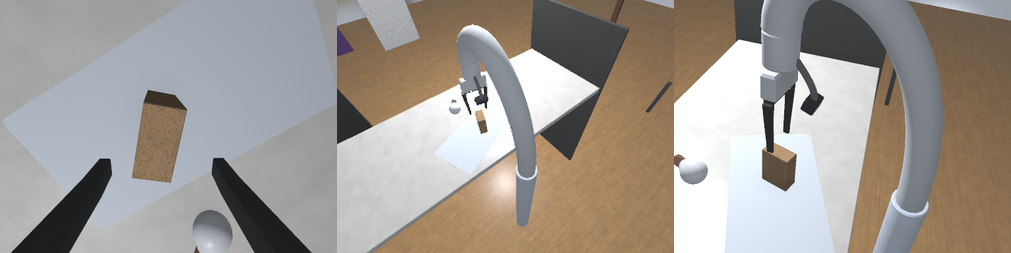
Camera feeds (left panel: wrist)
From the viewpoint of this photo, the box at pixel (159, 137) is 14.8 cm away.
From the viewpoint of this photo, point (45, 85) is 21.8 cm away.
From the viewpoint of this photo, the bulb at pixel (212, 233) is 24.3 cm away.
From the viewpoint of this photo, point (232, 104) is 24.2 cm away.
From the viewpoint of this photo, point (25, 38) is 20.2 cm away.
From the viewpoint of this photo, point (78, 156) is 24.8 cm away.
